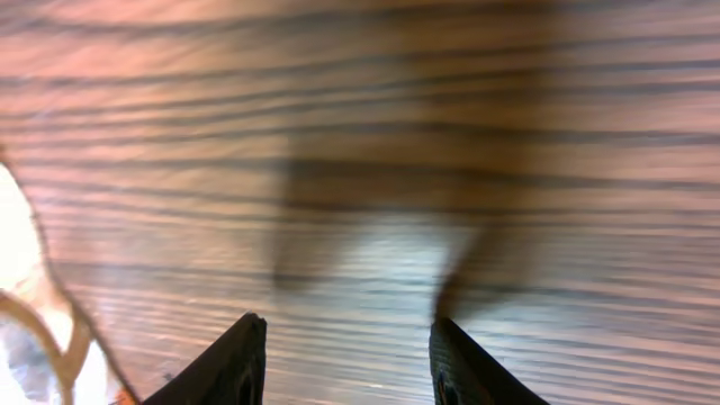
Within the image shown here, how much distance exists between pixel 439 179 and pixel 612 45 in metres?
0.039

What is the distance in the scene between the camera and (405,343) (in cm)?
10.5

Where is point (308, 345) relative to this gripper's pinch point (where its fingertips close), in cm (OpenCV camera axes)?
(-1.5, 1.1, 2.0)

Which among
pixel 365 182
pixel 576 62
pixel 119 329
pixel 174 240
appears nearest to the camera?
pixel 576 62

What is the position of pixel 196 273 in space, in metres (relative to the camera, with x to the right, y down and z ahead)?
(-0.049, 0.022, 0.111)

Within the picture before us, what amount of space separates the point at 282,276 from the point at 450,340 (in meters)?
0.049

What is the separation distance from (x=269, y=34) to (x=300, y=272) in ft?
0.199

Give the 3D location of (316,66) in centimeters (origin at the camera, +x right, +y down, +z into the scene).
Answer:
(-0.8, -2.8, 7.5)

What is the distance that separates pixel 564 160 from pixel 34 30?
12.2 centimetres

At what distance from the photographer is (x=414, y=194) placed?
0.273 ft

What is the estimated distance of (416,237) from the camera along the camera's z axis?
88 mm

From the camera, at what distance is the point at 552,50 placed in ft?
0.211

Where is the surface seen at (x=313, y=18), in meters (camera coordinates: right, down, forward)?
(-0.008, -0.035, 0.071)

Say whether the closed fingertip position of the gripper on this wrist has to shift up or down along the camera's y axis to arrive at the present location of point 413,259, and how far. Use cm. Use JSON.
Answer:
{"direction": "up", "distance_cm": 2.0}

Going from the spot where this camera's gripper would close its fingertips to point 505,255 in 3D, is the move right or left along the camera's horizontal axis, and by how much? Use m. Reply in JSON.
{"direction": "right", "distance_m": 0.035}

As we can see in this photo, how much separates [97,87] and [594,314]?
0.436 ft

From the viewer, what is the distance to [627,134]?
68 mm

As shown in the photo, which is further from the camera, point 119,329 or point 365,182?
point 119,329

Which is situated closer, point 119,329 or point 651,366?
point 651,366

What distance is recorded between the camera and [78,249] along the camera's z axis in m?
0.119

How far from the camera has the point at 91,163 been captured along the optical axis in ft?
0.329

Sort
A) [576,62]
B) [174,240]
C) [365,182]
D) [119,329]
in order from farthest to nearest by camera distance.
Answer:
[119,329] > [174,240] > [365,182] > [576,62]

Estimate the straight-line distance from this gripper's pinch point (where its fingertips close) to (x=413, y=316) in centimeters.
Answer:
1.7

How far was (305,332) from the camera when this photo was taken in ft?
0.369

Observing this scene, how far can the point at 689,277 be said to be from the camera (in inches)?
3.07

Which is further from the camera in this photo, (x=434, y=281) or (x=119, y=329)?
(x=119, y=329)
